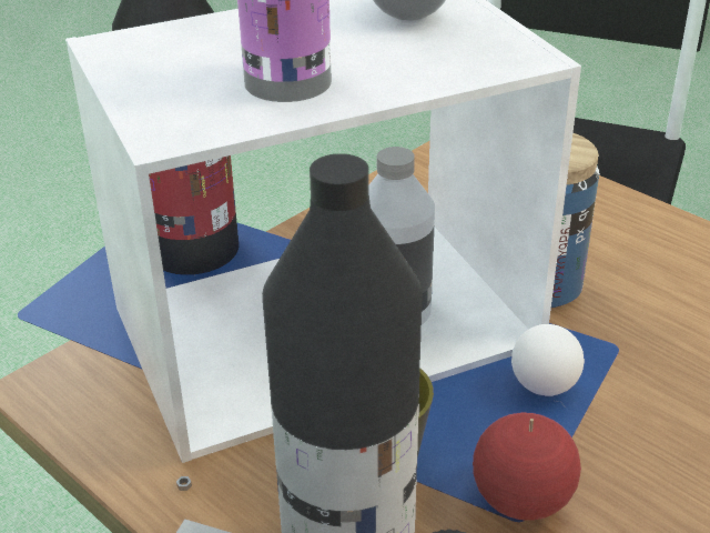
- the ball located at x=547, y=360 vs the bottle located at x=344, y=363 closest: the bottle
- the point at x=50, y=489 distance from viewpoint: 77 inches
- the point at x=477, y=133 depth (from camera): 35 inches
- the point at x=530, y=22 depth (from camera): 80 inches
